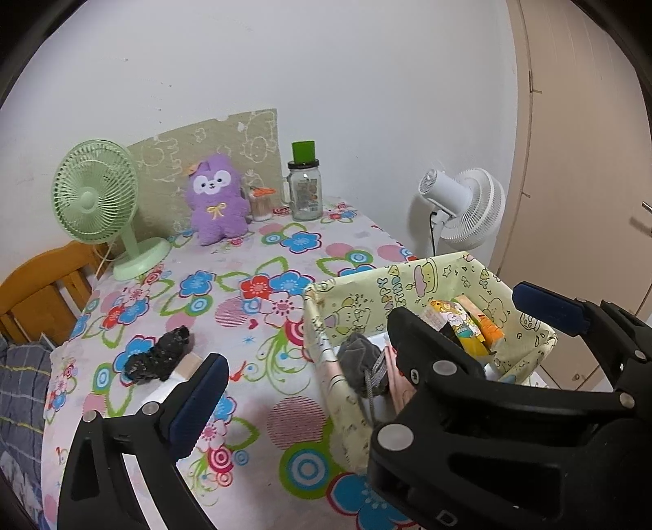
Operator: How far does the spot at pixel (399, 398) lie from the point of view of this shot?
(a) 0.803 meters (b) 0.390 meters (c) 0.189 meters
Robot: c
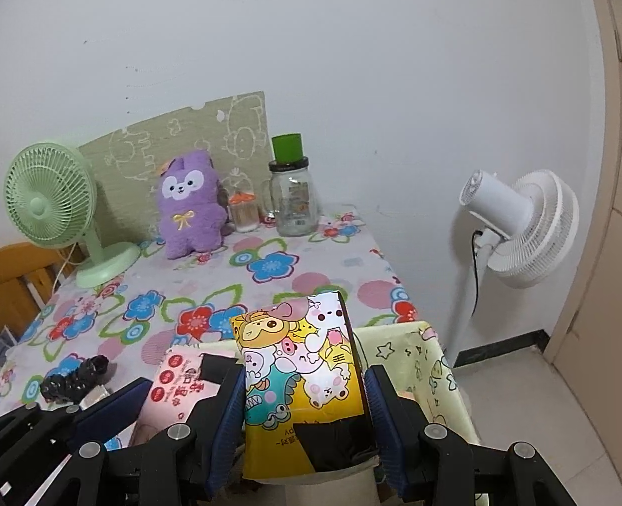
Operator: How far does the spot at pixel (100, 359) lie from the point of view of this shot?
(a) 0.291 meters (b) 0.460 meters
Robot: a
